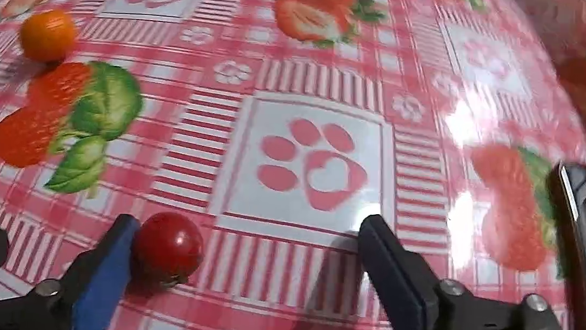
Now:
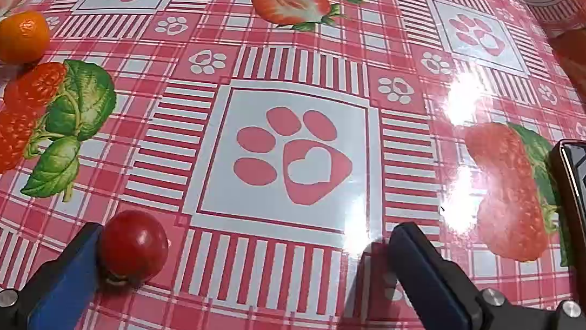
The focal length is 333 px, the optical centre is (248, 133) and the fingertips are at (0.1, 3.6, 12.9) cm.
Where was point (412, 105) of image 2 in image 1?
[423, 123]
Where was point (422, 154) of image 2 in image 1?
[431, 169]
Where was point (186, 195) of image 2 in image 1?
[212, 197]
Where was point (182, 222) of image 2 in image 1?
[207, 223]
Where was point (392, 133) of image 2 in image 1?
[404, 148]
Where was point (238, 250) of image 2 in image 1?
[261, 250]
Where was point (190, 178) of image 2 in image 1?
[215, 181]
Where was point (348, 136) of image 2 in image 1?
[364, 148]
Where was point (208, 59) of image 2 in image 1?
[233, 70]
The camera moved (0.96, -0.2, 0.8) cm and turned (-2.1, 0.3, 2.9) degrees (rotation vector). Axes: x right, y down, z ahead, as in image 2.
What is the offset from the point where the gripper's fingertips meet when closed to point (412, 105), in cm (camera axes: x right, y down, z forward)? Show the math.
In image 1: (423, 123)
Lens distortion: too large to triangulate
Depth ≈ 15.0 cm
Right of the camera ≈ 8.1 cm
Down from the camera ≈ -1.4 cm
Offset = (right, down, depth) − fingertips = (8.1, -1.4, 15.0) − (0.1, 3.6, 12.9) = (8.0, -5.0, 2.1) cm
Would closing now pinch that exact spot? no
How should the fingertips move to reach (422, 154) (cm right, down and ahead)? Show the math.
In image 1: (431, 169)
Lens distortion: too large to triangulate
Depth ≈ 13.4 cm
Right of the camera ≈ 7.8 cm
Down from the camera ≈ 0.9 cm
Offset = (right, down, depth) − fingertips = (7.8, 0.9, 13.4) − (0.1, 3.6, 12.9) = (7.7, -2.7, 0.5) cm
Would closing now pinch that exact spot? no
